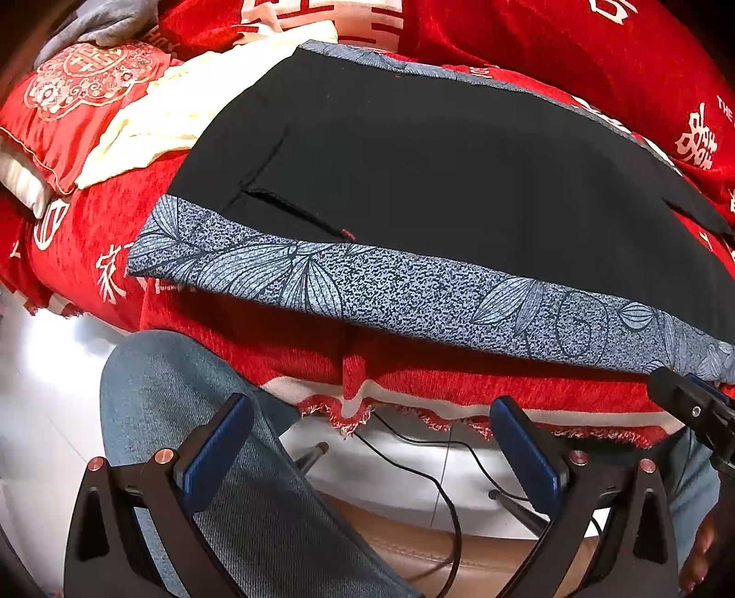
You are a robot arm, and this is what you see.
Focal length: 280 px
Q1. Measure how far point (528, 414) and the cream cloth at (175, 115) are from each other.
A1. 19.4 inches

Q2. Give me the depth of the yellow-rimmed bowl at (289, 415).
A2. I can't tell, because I don't see any yellow-rimmed bowl.

